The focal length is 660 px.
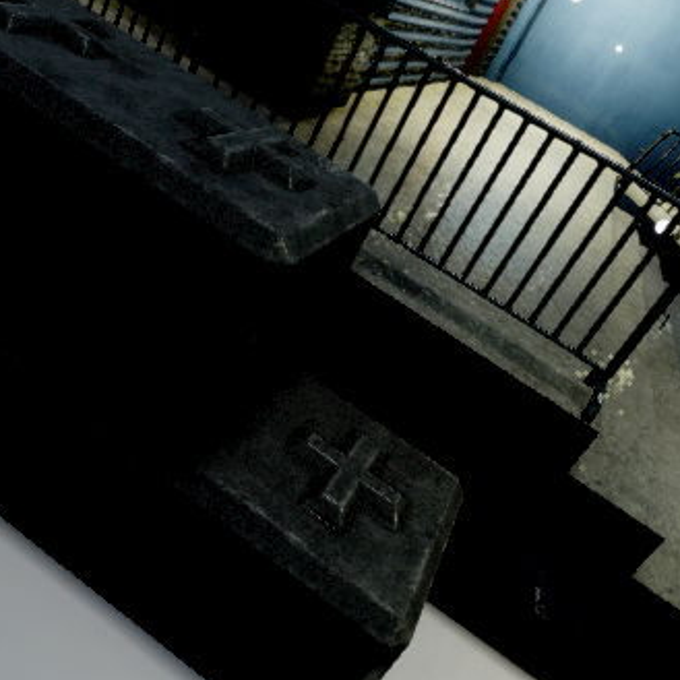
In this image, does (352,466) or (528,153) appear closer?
(352,466)

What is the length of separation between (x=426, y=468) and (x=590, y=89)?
10.2 meters

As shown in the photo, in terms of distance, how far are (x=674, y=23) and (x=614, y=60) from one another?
1.10 metres

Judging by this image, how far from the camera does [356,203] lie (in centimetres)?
261

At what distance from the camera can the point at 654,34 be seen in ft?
33.8

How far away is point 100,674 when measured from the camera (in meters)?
2.77

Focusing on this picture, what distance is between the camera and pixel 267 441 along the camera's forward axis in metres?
2.86

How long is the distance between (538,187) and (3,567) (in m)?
5.20

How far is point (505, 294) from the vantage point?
12.1 feet

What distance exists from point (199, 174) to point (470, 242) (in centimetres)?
232

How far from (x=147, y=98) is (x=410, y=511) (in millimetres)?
1978

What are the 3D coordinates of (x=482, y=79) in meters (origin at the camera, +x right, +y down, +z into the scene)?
(2.53, -4.62, 10.93)

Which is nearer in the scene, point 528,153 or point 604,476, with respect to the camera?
point 604,476

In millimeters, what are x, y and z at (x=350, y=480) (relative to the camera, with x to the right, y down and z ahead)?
(56, 544, 2812)

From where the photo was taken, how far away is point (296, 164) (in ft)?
8.08

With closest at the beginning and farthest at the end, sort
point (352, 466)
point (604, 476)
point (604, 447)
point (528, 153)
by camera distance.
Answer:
1. point (352, 466)
2. point (604, 476)
3. point (604, 447)
4. point (528, 153)

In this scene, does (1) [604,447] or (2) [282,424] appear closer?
(2) [282,424]

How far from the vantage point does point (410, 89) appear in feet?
23.7

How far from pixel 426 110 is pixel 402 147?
1.87 metres

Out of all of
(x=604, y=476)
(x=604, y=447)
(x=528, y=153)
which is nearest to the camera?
(x=604, y=476)

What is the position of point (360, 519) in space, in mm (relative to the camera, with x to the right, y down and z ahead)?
(96, 681, 2751)

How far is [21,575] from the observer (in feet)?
9.55

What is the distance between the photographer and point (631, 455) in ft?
11.3
